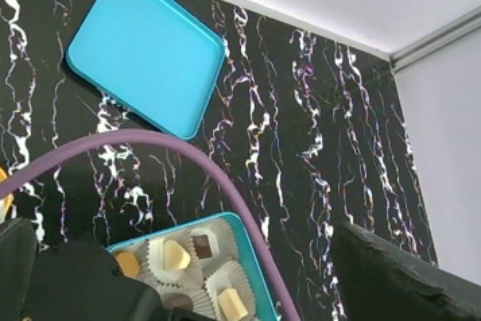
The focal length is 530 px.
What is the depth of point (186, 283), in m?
0.563
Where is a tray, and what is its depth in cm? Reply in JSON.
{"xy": [138, 47], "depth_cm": 66.1}
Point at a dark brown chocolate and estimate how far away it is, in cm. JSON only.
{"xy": [201, 240], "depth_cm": 59.6}
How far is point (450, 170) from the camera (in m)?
0.935
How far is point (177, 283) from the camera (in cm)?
55.7
